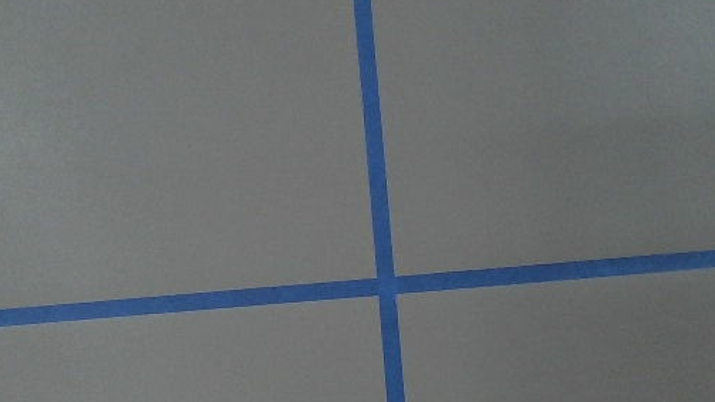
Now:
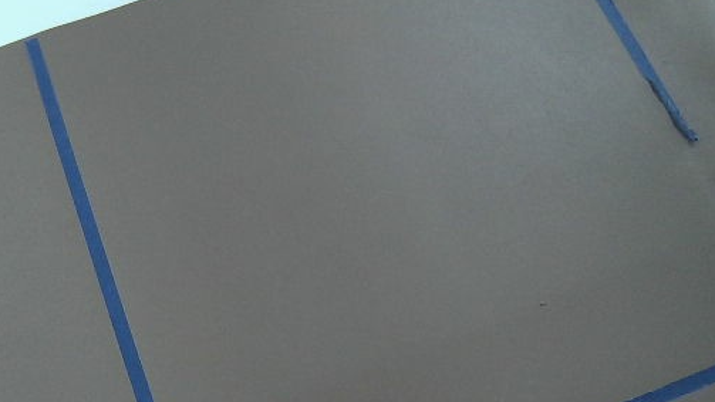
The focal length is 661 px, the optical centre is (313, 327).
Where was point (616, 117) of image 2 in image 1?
out of view
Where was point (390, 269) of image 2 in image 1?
[679, 18]
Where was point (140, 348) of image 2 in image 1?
[377, 32]
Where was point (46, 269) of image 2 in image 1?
out of view
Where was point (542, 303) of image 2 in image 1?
out of view
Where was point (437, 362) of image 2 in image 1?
[699, 136]
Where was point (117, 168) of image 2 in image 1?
out of view
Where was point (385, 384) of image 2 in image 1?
[635, 143]
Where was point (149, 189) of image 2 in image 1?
out of view
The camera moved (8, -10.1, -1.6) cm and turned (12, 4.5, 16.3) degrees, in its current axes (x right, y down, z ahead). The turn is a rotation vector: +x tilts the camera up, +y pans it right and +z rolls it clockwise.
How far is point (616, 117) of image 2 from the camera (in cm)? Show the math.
Same point in image 1: out of view, so can't triangulate
Depth by eye ≈ 45.8 cm
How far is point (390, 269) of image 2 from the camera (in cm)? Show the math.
Same point in image 1: (679, 18)
Lens distortion: small
Without the rotation = (679, 18) rotated by (-12, -4.5, -16.3) degrees = (518, 108)
Shift in y = 108 − 269 = -161 px
Pixels from centre = 108 − 327 = -219 px
Depth = (focal length × move down − pixels from centre × move ahead) ÷ shift = (661 × (-10.1) − (-219) × (-1.6)) ÷ (-161) = (-6676.1 − 350.4) ÷ (-161) = -7026.5 ÷ (-161) = 43.6 cm
